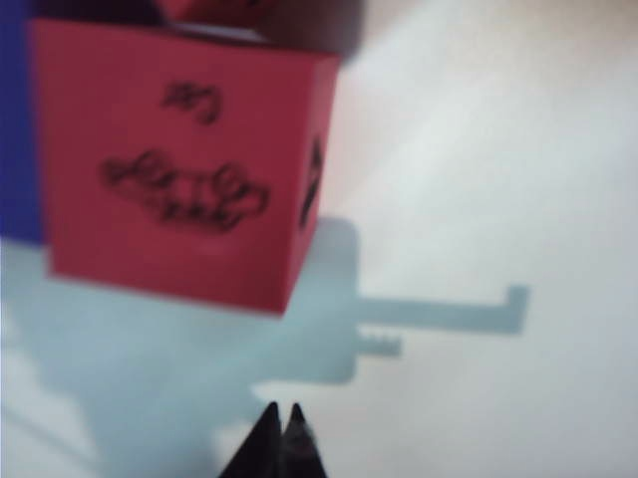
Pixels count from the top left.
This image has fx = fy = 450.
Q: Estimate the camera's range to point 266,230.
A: approx. 9 centimetres
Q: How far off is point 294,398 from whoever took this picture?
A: approx. 17 centimetres
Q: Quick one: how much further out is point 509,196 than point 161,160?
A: approx. 5 centimetres
